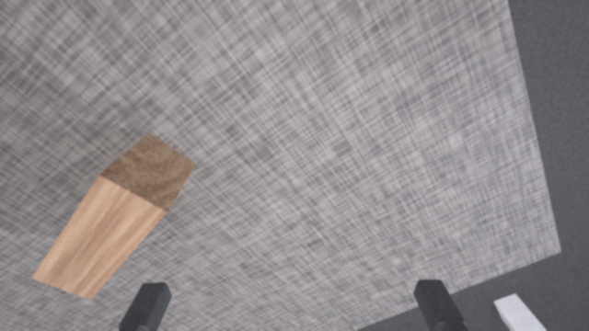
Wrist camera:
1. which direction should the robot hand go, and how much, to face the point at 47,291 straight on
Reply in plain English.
Needs 26.4 cm to the left and 15.2 cm down to point at the point at 47,291.
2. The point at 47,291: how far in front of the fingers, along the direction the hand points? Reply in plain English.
10.3 cm forward.
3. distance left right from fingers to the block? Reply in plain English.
My estimate is 10.5 cm to the left.
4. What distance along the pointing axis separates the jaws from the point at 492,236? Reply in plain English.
Estimated 11.3 cm.
